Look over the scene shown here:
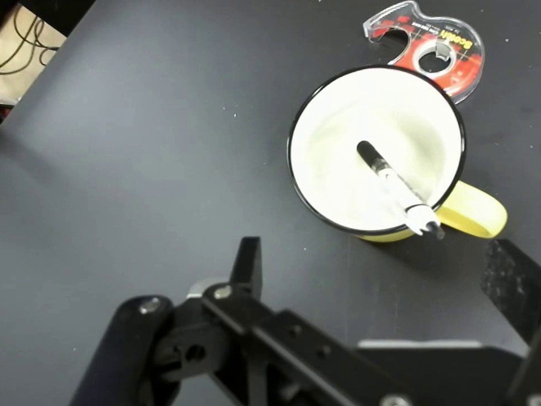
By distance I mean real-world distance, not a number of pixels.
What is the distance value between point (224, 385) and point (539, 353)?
7.6 cm

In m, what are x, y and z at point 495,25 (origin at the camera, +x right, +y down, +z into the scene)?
(0.166, -0.131, 0.296)

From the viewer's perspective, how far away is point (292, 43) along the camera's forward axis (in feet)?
1.14

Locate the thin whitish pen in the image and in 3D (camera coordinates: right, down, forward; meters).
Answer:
[403, 193], at (0.067, -0.005, 0.205)

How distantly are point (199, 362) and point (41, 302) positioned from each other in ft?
1.06

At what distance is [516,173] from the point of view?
10.73 inches

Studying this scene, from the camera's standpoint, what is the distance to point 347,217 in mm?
216

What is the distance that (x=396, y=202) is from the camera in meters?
0.21

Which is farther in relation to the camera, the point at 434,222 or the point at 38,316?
the point at 38,316

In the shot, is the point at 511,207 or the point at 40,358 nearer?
the point at 511,207

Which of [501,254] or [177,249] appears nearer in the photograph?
[501,254]

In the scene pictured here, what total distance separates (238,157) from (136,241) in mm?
114

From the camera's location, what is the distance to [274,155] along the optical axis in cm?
33.4

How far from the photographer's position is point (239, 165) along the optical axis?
0.34m

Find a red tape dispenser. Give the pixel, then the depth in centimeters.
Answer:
[463, 79], 27.7 centimeters

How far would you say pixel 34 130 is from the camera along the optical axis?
42.6 centimetres

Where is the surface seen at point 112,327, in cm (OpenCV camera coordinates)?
(-3.8, 3.0, 10.2)

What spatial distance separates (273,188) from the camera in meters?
0.33

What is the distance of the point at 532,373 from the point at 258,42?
0.34 m
